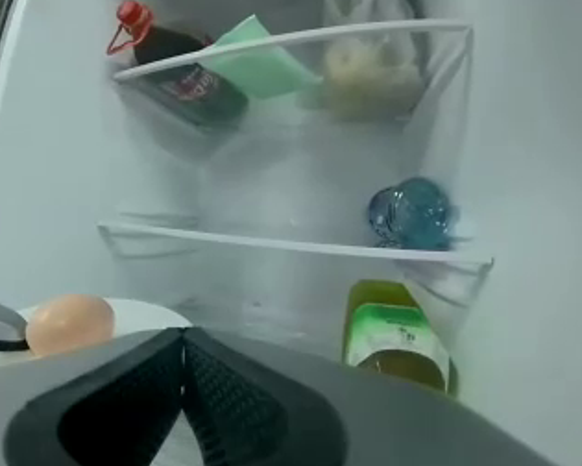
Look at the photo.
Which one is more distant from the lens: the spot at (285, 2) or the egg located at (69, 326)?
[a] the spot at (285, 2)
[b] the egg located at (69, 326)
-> [a]
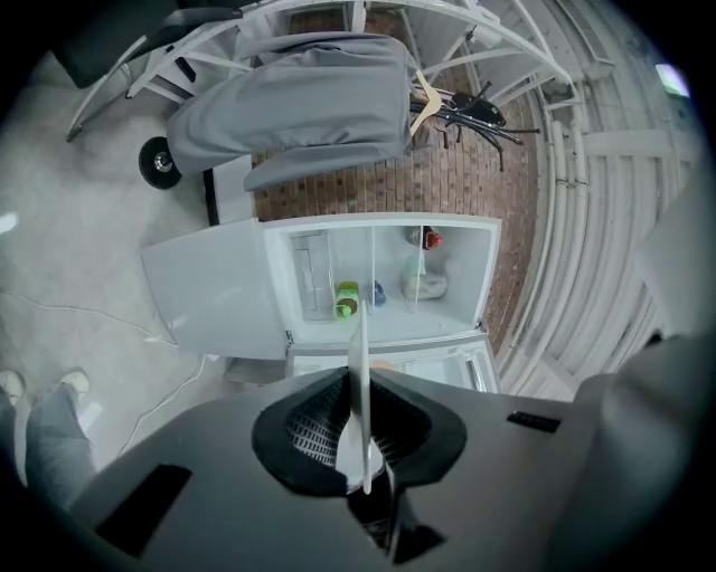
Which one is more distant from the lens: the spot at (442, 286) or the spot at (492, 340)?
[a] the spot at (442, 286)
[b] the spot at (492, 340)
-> [b]
